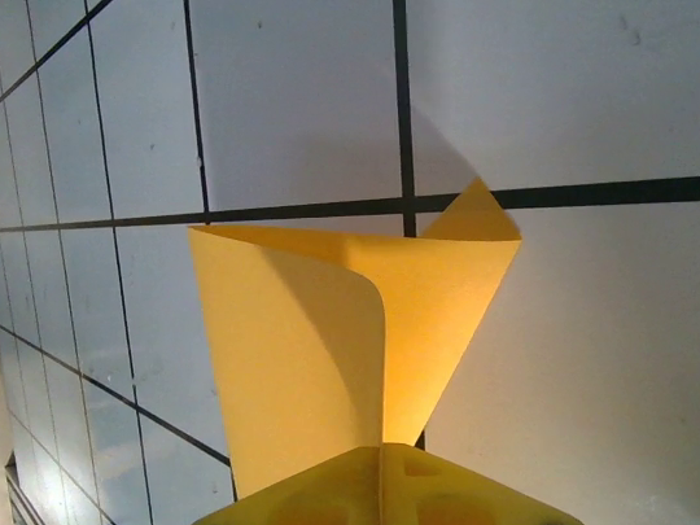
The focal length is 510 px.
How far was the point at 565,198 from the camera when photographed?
96mm

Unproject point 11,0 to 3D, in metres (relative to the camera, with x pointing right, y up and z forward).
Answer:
(-0.224, 0.173, 0.352)

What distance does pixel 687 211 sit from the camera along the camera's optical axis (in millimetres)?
81

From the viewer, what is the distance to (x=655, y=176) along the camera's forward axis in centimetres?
8.4

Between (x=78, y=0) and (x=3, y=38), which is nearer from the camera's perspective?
(x=78, y=0)

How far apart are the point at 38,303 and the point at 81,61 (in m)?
0.224

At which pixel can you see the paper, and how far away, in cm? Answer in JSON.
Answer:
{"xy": [305, 358], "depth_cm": 11.6}

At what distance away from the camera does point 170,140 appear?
0.211 meters

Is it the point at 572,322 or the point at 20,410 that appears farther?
the point at 20,410

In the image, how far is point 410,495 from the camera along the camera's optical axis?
0.229 ft

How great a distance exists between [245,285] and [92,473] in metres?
0.325

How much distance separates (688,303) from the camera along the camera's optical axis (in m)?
0.082

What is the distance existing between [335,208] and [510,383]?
0.218 feet

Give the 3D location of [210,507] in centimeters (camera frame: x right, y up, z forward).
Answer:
(-6.3, -11.0, 22.7)

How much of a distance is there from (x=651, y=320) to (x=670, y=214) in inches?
0.73

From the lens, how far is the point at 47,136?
0.336 meters

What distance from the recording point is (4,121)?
41.3 cm

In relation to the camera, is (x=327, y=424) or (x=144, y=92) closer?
(x=327, y=424)
